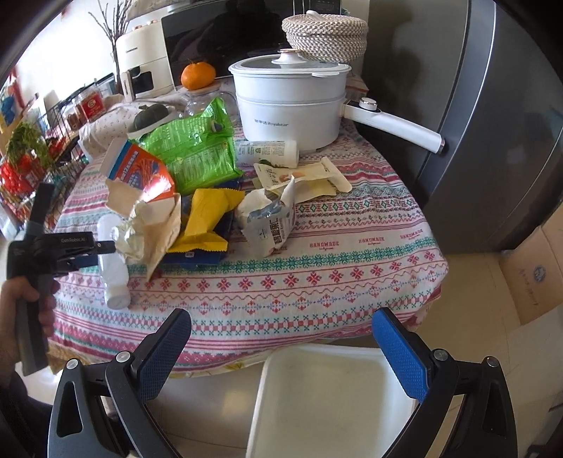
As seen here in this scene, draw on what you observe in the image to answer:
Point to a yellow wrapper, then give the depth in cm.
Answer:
[208,218], 22.9 cm

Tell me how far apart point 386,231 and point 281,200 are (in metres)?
0.169

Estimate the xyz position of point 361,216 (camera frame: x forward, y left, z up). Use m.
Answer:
(0.316, -0.121, 0.048)

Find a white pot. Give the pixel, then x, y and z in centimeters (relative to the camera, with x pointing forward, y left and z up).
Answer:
(292,106), at (30.3, -1.6, 23.3)

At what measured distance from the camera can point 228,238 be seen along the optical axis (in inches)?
11.70

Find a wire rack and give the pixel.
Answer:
[35,159]

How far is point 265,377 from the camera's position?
0.243 metres

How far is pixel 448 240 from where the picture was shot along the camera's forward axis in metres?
0.519

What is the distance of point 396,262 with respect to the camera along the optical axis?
10.48 inches

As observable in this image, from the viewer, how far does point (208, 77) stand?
354 millimetres

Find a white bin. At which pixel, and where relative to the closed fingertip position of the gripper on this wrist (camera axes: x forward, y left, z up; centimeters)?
[334, 395], offset (17.5, -8.8, -21.8)

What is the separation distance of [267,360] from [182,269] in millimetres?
168

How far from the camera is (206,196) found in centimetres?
25.0

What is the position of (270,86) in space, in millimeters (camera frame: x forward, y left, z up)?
(275, 20, 256)

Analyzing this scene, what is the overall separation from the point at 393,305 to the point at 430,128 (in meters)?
0.384

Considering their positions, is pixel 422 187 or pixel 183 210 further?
pixel 422 187

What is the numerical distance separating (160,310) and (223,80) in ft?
1.681

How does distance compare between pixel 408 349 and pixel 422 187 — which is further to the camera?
pixel 422 187

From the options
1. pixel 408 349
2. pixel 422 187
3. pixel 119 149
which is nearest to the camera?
pixel 408 349

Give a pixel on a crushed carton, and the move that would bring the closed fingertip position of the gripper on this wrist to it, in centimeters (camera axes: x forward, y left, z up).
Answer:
(271, 222), offset (11.6, 1.4, 6.5)

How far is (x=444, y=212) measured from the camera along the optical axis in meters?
0.415

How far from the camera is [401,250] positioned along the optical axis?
0.280 metres

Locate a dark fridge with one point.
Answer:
[493,123]
